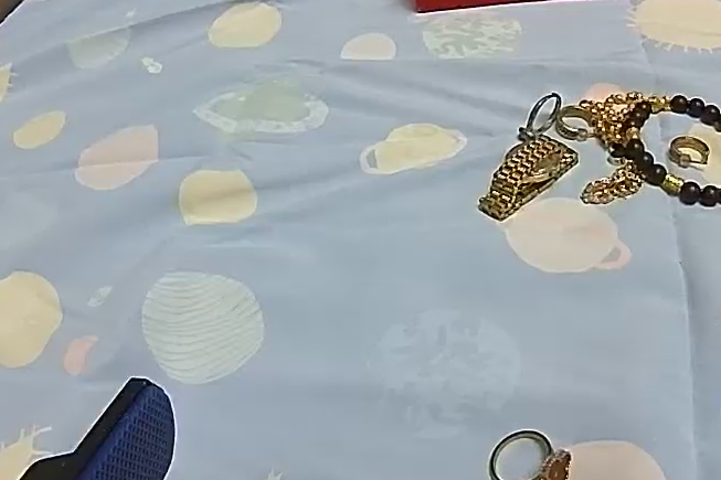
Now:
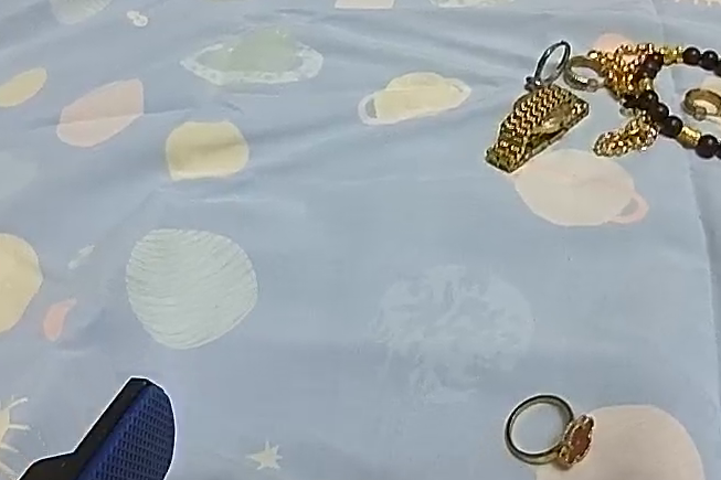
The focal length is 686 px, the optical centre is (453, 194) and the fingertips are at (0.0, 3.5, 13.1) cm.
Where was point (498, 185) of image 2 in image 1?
[490, 233]
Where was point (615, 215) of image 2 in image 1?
[599, 262]
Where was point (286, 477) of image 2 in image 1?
out of view
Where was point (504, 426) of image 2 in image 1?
[488, 459]
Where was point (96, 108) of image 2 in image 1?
[113, 153]
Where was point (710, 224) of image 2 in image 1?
[690, 270]
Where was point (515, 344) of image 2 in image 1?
[502, 385]
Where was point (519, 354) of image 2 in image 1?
[506, 394]
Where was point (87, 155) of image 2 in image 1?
[105, 198]
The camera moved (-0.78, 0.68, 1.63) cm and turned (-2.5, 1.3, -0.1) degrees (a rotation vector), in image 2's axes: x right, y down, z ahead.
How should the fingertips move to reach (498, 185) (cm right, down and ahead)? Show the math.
In image 1: (490, 233)
Lens distortion: small
Corrected for the turn = (490, 233) rotated by (2.5, -1.3, 0.1) degrees = (474, 203)
Disparity in x = 474 - 498 = -24 px
Pixels from centre = 474 - 453 = 21 px
Depth = (focal length * move right - pixels from centre * move ahead) / disparity = (686 * (-0.78) - 21 * 1.63) / (-24) = (-535.08 - 34.23) / (-24) = -569.31 / (-24) = 23.7 cm
Right of the camera = (x - centre x) * depth / focal length = (498 - 453) * 23.7 / 686 = 1.6 cm
Down from the camera = (y - centre y) * depth / focal length = (185 - 194) * 23.7 / 686 = -0.3 cm
Offset = (right, down, depth) - fingertips = (1.6, -0.3, 23.7) - (0.0, 3.5, 13.1) = (1.6, -3.8, 10.6) cm
If I closed now, would that point be between the fingertips? no
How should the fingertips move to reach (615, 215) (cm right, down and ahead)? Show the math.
In image 1: (599, 262)
Lens distortion: small
Corrected for the turn = (599, 262) rotated by (2.5, -1.3, 0.1) degrees = (582, 232)
Disparity in x = 582 - 615 = -33 px
Pixels from centre = 582 - 453 = 129 px
Depth = (focal length * move right - pixels from centre * move ahead) / disparity = (686 * (-0.78) - 129 * 1.63) / (-33) = (-535.08 - 210.27) / (-33) = -745.35 / (-33) = 22.6 cm
Right of the camera = (x - centre x) * depth / focal length = (615 - 453) * 22.6 / 686 = 5.3 cm
Down from the camera = (y - centre y) * depth / focal length = (215 - 194) * 22.6 / 686 = 0.7 cm
Offset = (right, down, depth) - fingertips = (5.3, 0.7, 22.6) - (0.0, 3.5, 13.1) = (5.3, -2.8, 9.5) cm
If I closed now, would that point be between the fingertips? no
